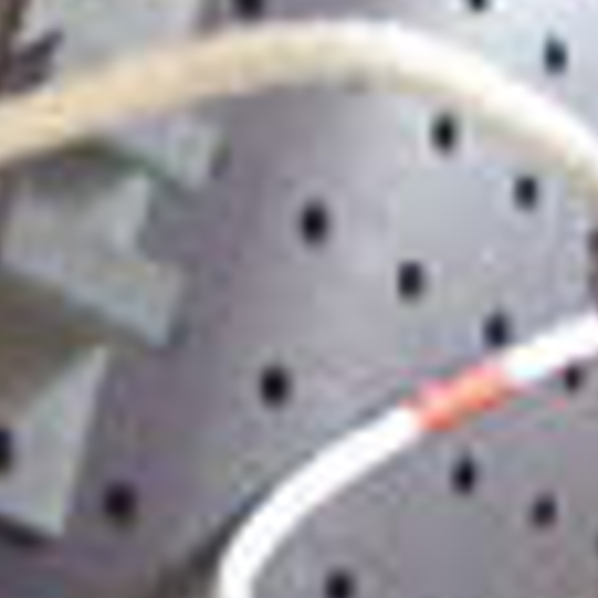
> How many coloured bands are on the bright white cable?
One
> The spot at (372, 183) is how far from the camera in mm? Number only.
218
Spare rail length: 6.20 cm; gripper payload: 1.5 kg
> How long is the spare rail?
6.20 cm
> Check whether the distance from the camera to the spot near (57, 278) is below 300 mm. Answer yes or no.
Yes.
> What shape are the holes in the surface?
Round
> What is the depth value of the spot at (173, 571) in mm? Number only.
199
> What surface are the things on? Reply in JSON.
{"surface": "grey metal board with a grid of holes"}
